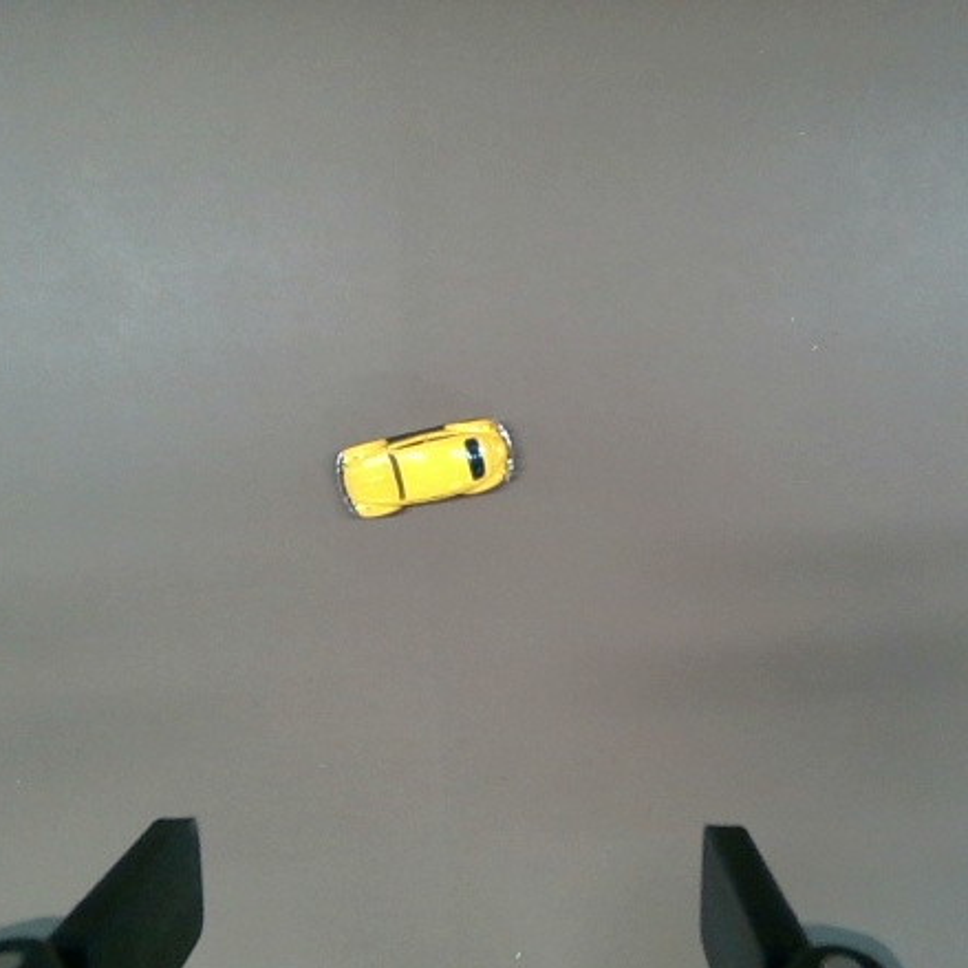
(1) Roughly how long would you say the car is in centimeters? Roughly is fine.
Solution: 11 centimetres.
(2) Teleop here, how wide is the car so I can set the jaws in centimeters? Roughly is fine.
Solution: 4 centimetres.
